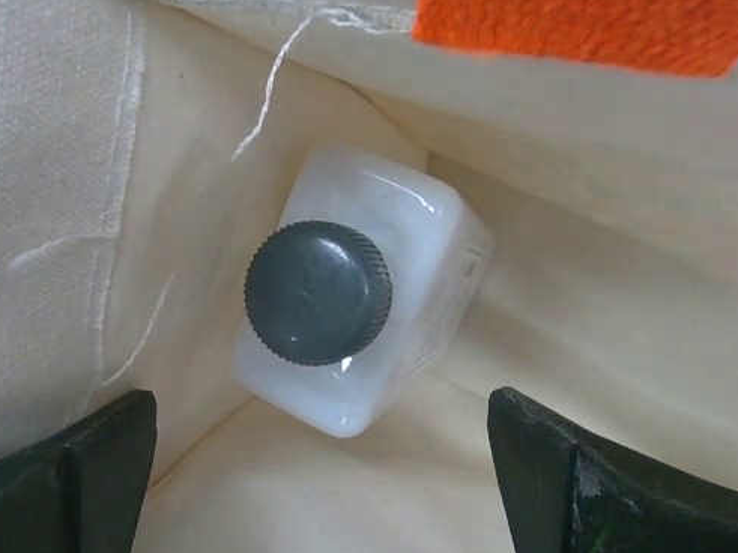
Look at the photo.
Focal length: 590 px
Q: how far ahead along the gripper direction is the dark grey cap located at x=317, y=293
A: 14 mm.
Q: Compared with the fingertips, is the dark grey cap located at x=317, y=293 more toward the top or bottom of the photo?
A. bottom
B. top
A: B
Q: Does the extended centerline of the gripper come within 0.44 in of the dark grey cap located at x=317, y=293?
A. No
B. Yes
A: A
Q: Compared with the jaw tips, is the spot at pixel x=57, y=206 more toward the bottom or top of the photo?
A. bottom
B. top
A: B
